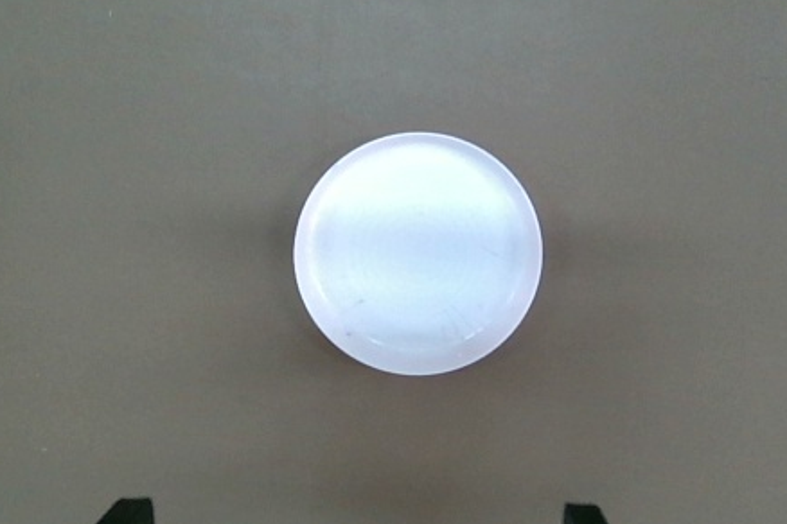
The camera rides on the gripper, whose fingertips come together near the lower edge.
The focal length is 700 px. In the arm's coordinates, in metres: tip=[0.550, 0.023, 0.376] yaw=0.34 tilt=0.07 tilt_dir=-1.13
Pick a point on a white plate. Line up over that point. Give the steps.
White plate: at (415, 237)
Spot straight below the gripper: (388, 254)
Gap right in the picture ≈ 0.020 m
Gap up in the picture ≈ 0.013 m
Picture right, in the arm's axes = (cos(yaw), sin(yaw)) = (cos(0.34), sin(0.34)) = (0.943, 0.333)
Picture up, in the arm's axes = (-sin(yaw), cos(yaw)) = (-0.333, 0.943)
Move = gap right × picture right + gap up × picture up = 0.020 × (0.943, 0.333) + 0.013 × (-0.333, 0.943) = (0.015, 0.019) m
Goal = tip + move = (0.550, 0.023) + (0.015, 0.019) = (0.565, 0.042) m
Length of the move = √(0.015² + 0.019²) = 0.024 m
Lined up already (within 0.02 m)? 0.024 ≥ 0.02, so no
